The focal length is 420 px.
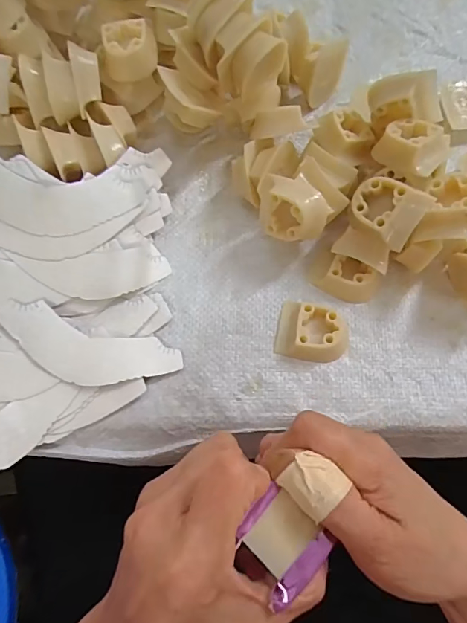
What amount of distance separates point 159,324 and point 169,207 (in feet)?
0.281

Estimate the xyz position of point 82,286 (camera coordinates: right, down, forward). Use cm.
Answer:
(-10.0, -1.7, 27.7)

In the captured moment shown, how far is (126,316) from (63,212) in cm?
7.7

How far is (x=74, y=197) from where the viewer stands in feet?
0.877

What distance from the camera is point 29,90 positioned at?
278mm

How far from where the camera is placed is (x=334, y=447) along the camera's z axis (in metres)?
0.180

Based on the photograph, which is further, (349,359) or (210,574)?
(349,359)

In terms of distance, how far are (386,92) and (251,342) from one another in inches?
7.29

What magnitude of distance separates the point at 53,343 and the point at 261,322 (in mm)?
136

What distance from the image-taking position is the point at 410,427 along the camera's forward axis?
10.53 inches

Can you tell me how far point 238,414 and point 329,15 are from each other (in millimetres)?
368

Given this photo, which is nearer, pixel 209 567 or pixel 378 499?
pixel 209 567

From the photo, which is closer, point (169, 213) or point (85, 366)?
point (85, 366)

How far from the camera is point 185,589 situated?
0.477 ft

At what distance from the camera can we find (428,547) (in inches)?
6.79

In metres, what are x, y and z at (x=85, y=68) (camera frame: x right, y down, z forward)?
(-0.099, -0.163, 0.280)

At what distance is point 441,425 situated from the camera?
266 millimetres

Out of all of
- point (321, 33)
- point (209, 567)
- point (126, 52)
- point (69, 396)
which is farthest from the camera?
point (321, 33)

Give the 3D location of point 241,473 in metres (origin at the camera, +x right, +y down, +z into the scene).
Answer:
(0.003, 0.060, 0.156)

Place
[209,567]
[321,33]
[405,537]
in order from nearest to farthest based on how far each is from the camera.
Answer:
[209,567] < [405,537] < [321,33]

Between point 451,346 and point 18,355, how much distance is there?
0.285m

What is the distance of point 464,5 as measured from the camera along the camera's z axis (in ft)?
1.264

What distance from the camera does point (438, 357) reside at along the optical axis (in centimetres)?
28.1
